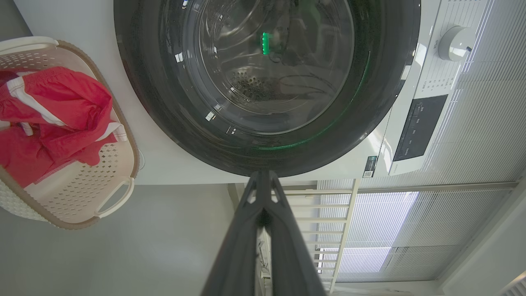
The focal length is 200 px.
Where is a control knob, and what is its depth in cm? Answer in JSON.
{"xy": [454, 41], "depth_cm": 31.5}
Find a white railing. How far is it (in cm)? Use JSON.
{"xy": [323, 220], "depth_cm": 176.6}
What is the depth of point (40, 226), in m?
0.372
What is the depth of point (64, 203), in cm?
36.7
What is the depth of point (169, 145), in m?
0.472
